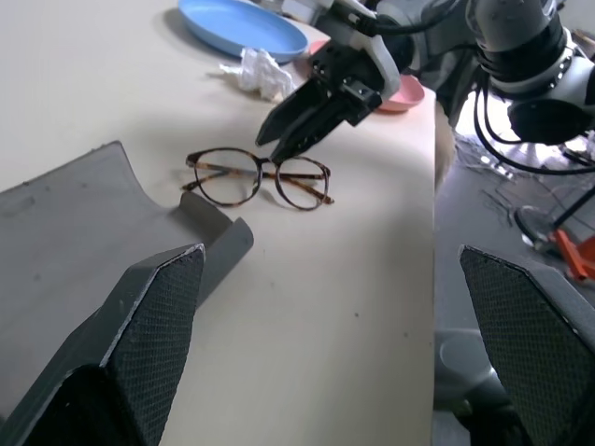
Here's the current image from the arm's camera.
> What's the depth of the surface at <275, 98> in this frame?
Close to 16.7 inches.
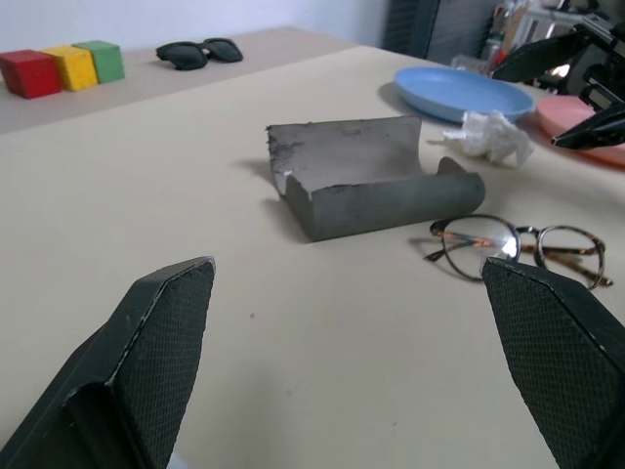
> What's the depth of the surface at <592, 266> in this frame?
Close to 10.7 inches.
